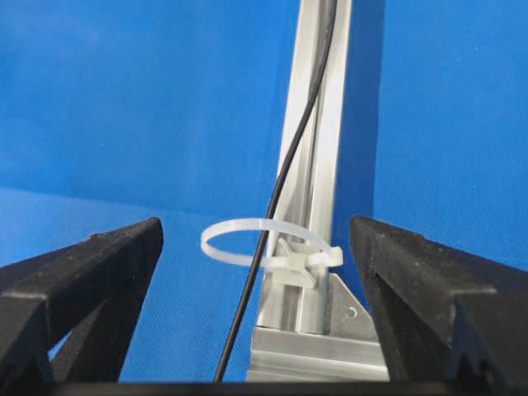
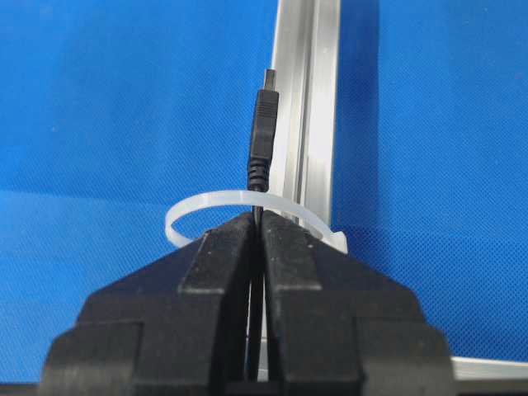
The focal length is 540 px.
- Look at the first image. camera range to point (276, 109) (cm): 30.9
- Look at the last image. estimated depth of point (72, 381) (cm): 6.3
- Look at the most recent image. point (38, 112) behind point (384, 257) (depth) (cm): 3.9
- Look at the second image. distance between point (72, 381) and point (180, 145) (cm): 19.4
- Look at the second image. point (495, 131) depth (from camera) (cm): 24.8
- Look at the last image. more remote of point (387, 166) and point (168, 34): point (168, 34)
